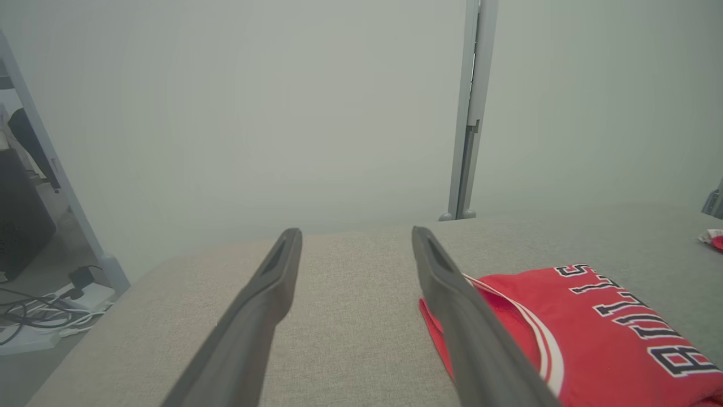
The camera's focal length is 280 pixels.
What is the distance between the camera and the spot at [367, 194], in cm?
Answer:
From the lens, the spot at [367, 194] is about 76.1 centimeters away.
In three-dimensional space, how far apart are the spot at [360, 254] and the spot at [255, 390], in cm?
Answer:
Measured in 3D, the distance from the spot at [360, 254] to the spot at [255, 390] is 35.9 centimeters.
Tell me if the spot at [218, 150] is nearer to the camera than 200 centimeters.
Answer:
Yes.
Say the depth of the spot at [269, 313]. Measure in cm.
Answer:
The range from the camera to the spot at [269, 313] is 7.1 centimeters.
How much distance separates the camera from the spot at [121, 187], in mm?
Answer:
The spot at [121, 187] is at a depth of 660 millimeters.
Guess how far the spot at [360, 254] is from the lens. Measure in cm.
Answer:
From where the picture was taken, the spot at [360, 254] is about 42.0 centimeters away.
